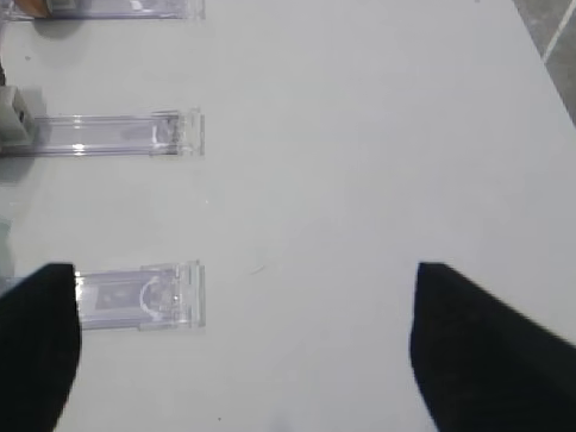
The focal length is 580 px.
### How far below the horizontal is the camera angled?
57 deg

